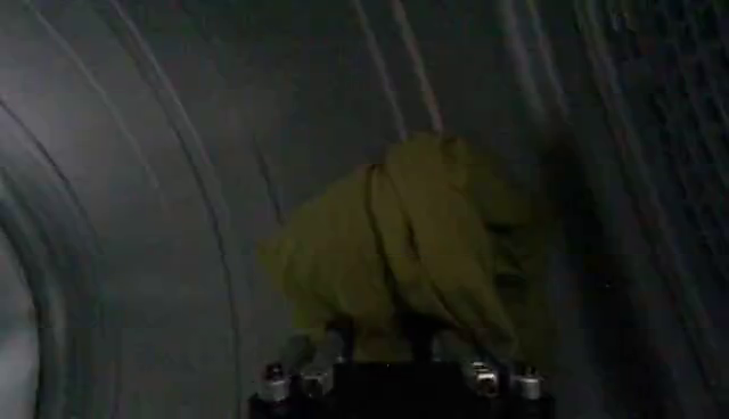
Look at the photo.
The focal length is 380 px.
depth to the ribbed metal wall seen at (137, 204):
23.1 centimeters.
